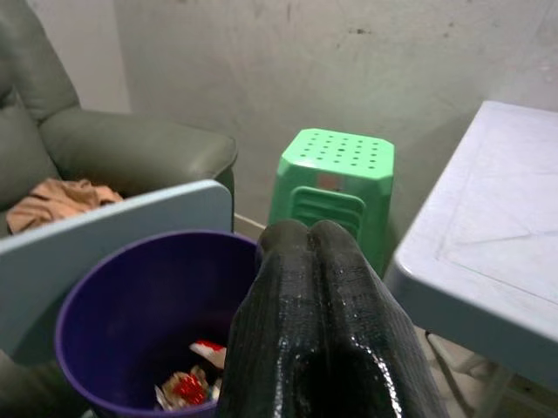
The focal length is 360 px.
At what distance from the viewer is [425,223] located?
1.049 ft

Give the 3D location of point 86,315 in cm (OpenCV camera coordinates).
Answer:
(-25.3, 14.0, 45.3)

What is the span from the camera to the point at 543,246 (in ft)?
1.00

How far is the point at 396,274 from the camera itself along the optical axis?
0.880ft

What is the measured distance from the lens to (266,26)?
105.1 centimetres

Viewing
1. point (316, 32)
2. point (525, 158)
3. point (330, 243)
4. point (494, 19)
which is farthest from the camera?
point (316, 32)

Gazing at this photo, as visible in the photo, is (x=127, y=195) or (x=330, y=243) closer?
(x=330, y=243)

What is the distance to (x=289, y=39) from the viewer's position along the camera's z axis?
1031mm

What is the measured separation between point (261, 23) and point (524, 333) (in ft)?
3.49

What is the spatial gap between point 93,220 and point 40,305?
0.13m

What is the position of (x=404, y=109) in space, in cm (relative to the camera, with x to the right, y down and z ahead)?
(33.0, -26.6, 95.0)

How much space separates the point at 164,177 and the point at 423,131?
68.2 cm

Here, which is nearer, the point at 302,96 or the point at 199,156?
the point at 199,156

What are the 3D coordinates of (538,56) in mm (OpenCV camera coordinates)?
(582, -345, 801)

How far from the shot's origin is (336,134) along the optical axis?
0.94m

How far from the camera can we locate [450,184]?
40.1 centimetres

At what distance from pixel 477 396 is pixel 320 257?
1005 millimetres

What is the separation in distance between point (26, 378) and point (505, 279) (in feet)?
2.10

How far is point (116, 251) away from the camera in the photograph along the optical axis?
52.1 cm

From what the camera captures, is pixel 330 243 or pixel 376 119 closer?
pixel 330 243

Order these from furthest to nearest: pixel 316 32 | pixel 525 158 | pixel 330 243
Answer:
pixel 316 32 → pixel 525 158 → pixel 330 243

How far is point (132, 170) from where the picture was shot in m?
0.86

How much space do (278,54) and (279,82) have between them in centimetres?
8.1
